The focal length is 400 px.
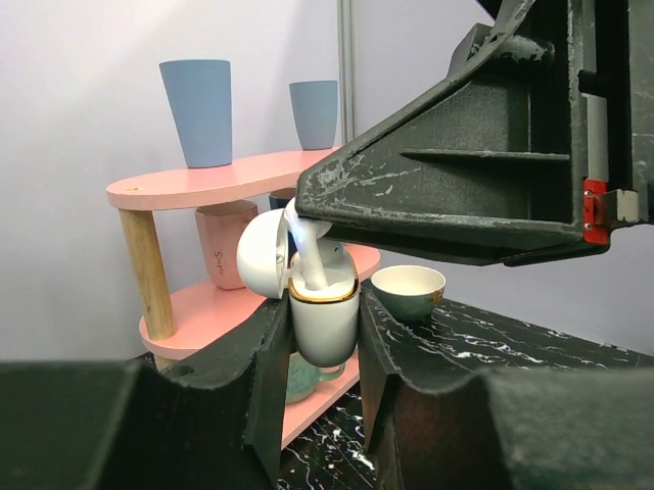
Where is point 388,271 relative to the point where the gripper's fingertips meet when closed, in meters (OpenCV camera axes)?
(0.138, 0.031, 0.753)

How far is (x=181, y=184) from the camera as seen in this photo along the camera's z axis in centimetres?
40.8

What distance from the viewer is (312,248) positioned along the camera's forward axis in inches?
4.68

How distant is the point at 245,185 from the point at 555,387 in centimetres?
38.0

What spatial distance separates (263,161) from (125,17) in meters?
0.34

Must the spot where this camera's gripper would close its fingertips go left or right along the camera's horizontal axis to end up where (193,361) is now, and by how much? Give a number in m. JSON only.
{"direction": "left", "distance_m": 0.026}

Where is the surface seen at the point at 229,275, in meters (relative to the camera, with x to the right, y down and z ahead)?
(-0.132, 0.035, 0.533)

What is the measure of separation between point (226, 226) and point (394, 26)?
0.67 metres

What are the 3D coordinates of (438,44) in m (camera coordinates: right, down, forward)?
(0.233, -0.432, 0.834)

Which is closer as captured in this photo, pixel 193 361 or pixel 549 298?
pixel 193 361

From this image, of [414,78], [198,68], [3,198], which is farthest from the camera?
[414,78]

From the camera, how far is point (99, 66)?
1.985ft

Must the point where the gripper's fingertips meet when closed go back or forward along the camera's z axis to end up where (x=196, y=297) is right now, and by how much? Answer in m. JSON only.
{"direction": "forward", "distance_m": 0.385}

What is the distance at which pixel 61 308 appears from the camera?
25.13 inches

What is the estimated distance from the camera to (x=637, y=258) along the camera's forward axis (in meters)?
0.71

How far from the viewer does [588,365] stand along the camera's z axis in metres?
0.66

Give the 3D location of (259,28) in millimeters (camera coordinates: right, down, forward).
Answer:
(-140, -447, 799)

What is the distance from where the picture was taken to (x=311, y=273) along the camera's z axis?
119mm

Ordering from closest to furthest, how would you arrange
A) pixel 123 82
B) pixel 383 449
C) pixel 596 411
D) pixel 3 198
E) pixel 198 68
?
pixel 596 411 < pixel 383 449 < pixel 198 68 < pixel 3 198 < pixel 123 82

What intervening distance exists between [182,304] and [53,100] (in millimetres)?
360

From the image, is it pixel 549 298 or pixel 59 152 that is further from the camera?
pixel 549 298

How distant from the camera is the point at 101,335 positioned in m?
0.70

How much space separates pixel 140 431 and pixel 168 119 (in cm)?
75.8

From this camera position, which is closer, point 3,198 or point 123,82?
point 3,198

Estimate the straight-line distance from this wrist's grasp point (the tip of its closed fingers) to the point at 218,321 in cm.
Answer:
35.3

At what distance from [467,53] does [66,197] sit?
643mm

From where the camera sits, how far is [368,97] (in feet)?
3.22
